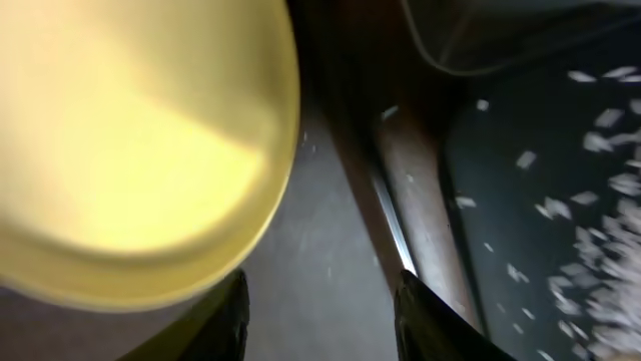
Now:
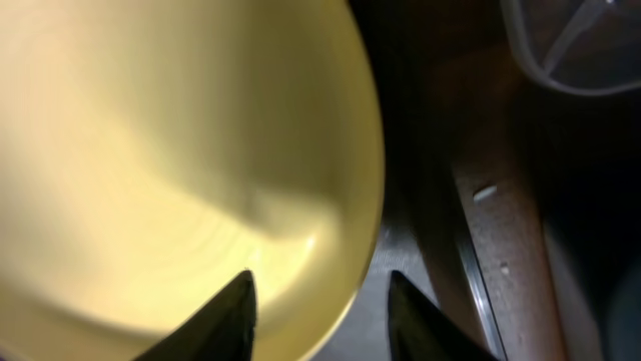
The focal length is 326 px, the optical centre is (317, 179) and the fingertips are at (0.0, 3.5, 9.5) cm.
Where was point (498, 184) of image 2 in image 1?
[400, 103]
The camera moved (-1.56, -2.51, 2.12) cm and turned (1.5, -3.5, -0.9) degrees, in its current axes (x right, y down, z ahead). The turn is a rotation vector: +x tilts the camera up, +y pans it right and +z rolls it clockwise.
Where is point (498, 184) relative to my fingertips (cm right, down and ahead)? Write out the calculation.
Match in image 1: (400, 103)
Lens distortion: small
With the camera's turn undone = (400, 103) rotated by (-1.5, 3.5, 0.9) degrees = (422, 112)
Shift in x = 422 - 498 = -76 px
Pixels from centre = 422 - 317 = 105 px
Depth = (focal length * move right - pixels from centre * move ahead) / shift = (326 * (-1.56) - 105 * 2.12) / (-76) = (-508.56 - 222.6) / (-76) = -731.16 / (-76) = 9.6 cm
Right of the camera = (x - centre x) * depth / focal length = (498 - 317) * 9.6 / 326 = 5.3 cm
Down from the camera = (y - centre y) * depth / focal length = (184 - 179) * 9.6 / 326 = 0.1 cm
From the fingertips = (right, down, depth) - fingertips = (5.3, 0.1, 9.6) - (0.0, 3.5, 9.5) = (5.3, -3.4, 0.1) cm
Between the fingers? no
